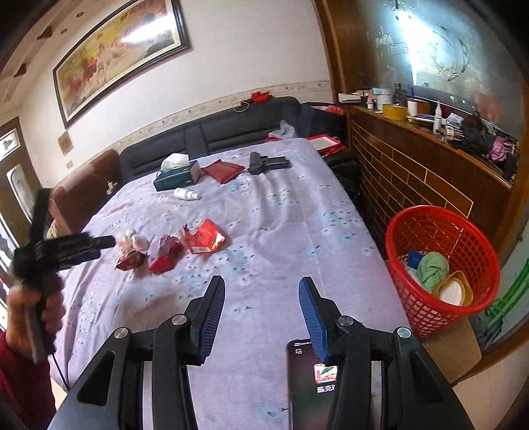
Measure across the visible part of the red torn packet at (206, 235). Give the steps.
Real span ~ 6.7 cm
Edge pixels: (184, 242), (220, 232)
Span in the image = sqrt((220 - 184)**2 + (242 - 232)**2) = 37 px
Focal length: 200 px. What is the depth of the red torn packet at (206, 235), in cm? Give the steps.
Depth = focal length * real span / span in the image = 200 * 6.7 / 37 = 36.2 cm
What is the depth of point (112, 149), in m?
1.70
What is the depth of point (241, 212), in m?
0.41
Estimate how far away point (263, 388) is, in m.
0.16
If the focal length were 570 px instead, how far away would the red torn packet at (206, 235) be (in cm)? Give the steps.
Depth = focal length * real span / span in the image = 570 * 6.7 / 37 = 103.2 cm
